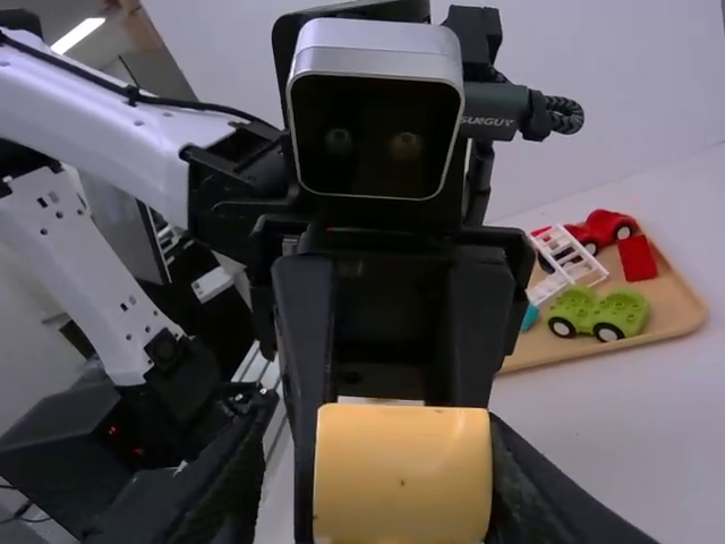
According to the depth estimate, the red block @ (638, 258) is 20.0 in from the camera.
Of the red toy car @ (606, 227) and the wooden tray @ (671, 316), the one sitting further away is the red toy car.
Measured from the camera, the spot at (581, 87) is 26.6 in away.
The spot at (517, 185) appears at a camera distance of 30.4 in.
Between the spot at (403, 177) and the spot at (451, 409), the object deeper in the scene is the spot at (403, 177).
